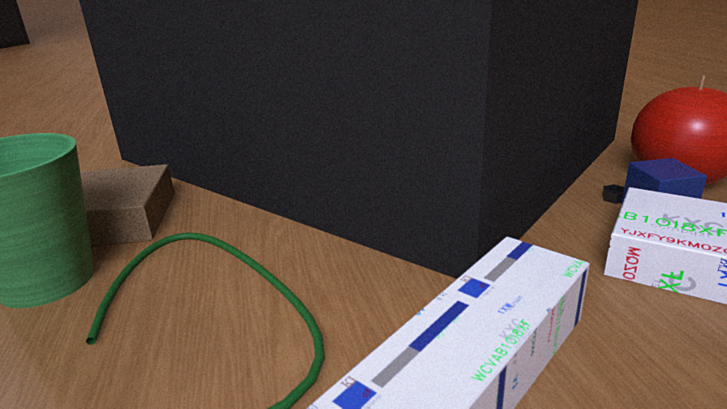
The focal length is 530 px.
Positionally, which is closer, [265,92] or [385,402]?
[385,402]

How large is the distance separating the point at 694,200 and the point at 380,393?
10.25 inches

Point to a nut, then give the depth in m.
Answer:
(613,193), 0.399 m

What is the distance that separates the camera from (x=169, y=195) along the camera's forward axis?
1.433 feet

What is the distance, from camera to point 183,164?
1.540 feet

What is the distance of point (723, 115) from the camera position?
1.237 ft

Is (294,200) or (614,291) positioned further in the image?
(294,200)

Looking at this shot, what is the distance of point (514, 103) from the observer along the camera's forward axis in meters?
0.30

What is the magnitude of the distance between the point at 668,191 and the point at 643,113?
8.8 cm

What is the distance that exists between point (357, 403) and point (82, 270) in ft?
0.74

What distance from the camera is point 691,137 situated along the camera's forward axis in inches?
15.00

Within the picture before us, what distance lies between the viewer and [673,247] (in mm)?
290

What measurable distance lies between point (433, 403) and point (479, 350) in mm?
34

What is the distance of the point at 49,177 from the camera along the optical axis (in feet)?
0.96

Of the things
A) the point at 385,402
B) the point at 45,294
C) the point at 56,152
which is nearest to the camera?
the point at 385,402

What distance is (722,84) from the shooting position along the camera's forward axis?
68.7cm

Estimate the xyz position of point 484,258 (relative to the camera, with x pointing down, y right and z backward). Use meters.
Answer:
(0.028, 0.063, -0.274)

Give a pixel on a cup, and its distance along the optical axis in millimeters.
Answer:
[41, 221], 296 millimeters

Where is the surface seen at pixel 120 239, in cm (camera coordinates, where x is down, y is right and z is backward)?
(2.6, -17.6, -38.0)
